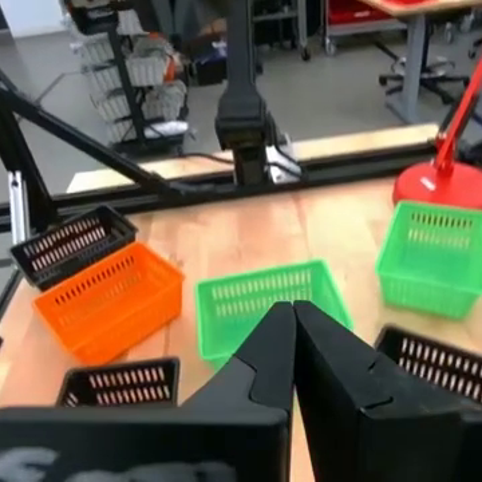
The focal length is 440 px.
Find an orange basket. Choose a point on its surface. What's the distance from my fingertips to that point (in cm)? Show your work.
Where the fingertips would meet: at (289, 318), depth: about 10.9 cm
Orange basket: at (114, 303), depth: about 55.5 cm
Ahead = object depth - fingertip depth = 55.5 - 10.9 = 44.6 cm
Right of the fingertips: about -17.8 cm
Down from the fingertips: about 5.6 cm
Straight-line distance = sqrt(ahead^2 + right^2 + down^2) = sqrt(44.6^2 + (-17.8)^2 + 5.6^2) = 48.3 cm
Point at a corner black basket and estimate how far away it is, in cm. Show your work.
Position in the image: (134, 383)
Opposite edges: (64, 382), (177, 382)
Span in pixels = 177 - 64 = 113 px
Real span: about 10.4 cm
Depth = focal length * real span / span in pixels = 440 * 10.4 / 113 = 40.5 cm
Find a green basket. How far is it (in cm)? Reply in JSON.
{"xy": [435, 253], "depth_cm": 55.4}
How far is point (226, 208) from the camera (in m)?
0.70
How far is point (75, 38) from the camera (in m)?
2.34
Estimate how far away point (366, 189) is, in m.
0.69
